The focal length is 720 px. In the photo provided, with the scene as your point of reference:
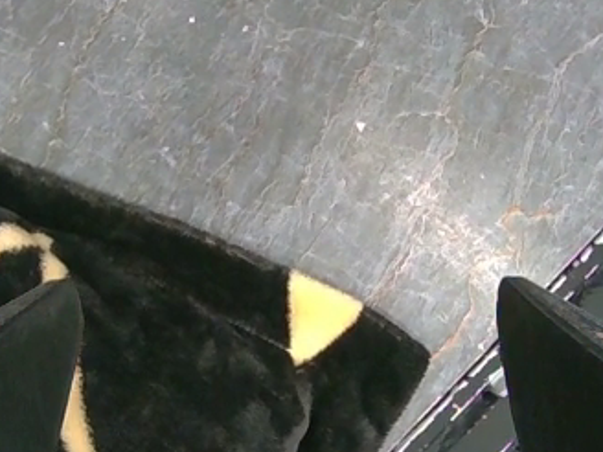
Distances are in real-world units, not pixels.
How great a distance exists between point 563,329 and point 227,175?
248 mm

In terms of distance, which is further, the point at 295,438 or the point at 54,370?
the point at 295,438

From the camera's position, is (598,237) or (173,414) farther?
(598,237)

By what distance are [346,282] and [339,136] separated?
7.1 cm

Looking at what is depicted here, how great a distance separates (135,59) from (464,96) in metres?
0.16

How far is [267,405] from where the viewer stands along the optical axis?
0.30 m

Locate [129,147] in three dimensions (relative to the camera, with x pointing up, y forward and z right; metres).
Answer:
(0.037, 0.339, -0.082)

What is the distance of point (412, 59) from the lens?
0.35 metres

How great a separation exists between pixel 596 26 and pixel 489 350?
0.571 feet

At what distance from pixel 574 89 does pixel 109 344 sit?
25.7 centimetres

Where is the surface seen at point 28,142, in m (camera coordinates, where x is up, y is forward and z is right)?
(0.039, 0.334, -0.128)

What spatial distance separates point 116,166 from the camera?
33.9 centimetres

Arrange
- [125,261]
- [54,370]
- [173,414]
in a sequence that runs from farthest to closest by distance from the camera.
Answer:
[125,261]
[173,414]
[54,370]

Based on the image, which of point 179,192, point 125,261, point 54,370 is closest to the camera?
point 54,370

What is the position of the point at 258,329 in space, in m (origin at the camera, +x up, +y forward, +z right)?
(-0.047, 0.331, -0.020)

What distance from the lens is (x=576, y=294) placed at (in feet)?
1.19

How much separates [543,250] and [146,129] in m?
0.20

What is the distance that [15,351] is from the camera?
0.370ft

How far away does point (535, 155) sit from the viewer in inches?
14.19

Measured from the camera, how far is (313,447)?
1.070ft

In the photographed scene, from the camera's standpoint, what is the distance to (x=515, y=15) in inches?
14.16

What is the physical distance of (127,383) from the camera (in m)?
0.27

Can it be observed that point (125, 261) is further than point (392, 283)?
No
